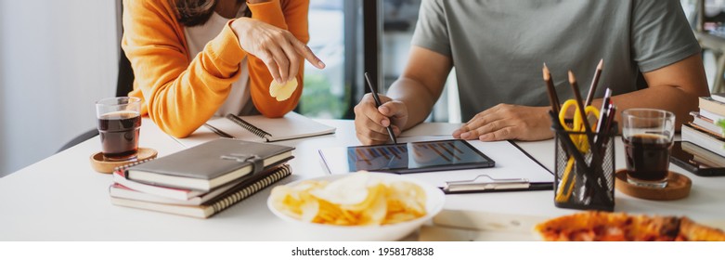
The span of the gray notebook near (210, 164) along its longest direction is 0.25 metres.
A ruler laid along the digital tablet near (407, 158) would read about 0.29 metres.
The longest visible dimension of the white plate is 0.21 metres.
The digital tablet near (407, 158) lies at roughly 1.68 metres from the camera.
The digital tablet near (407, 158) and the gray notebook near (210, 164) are 0.37 metres apart.
